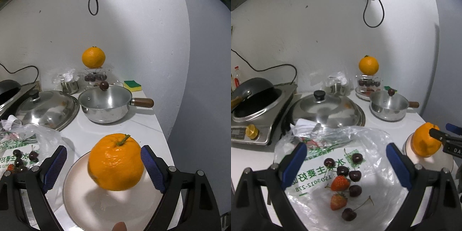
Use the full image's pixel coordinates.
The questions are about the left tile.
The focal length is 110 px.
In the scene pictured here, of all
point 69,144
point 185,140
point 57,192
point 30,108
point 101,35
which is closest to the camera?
point 57,192

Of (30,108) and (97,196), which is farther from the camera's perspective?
(30,108)

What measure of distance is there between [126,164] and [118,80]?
0.514m

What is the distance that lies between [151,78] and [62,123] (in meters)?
0.504

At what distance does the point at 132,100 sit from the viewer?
31.8 cm

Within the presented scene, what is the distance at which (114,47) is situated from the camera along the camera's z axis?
47.0 centimetres

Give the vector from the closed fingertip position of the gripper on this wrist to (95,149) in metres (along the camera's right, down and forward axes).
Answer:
(-0.016, 0.012, 0.023)

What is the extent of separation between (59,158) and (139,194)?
0.155 metres

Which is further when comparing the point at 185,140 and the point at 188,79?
the point at 185,140

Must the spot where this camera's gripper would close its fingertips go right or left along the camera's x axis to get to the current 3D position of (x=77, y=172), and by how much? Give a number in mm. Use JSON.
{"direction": "left", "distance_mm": 57}

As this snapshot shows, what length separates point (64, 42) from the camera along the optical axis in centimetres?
43.5

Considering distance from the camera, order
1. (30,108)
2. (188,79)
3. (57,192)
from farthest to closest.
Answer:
1. (188,79)
2. (30,108)
3. (57,192)

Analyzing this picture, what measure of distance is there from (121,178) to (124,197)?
0.069m

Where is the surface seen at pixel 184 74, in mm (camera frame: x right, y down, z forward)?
(423, -244, 536)

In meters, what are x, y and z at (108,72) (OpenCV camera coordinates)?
(-0.026, -0.173, 0.416)

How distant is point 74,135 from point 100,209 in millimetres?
211

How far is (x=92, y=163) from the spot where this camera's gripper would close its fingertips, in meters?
0.036

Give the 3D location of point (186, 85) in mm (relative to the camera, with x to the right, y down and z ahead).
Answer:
(287, -117, 359)

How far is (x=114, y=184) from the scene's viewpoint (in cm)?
12.5

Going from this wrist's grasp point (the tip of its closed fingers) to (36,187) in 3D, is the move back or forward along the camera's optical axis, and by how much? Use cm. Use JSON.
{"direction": "back", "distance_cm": 8.4}

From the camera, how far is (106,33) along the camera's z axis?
16.81 inches

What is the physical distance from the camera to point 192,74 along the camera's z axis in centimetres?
30.9

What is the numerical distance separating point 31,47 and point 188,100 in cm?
86.5

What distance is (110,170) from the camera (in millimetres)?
126

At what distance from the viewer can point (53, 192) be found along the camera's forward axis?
0.486 feet

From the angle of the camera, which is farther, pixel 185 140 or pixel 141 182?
pixel 185 140

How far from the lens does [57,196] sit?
0.143 meters
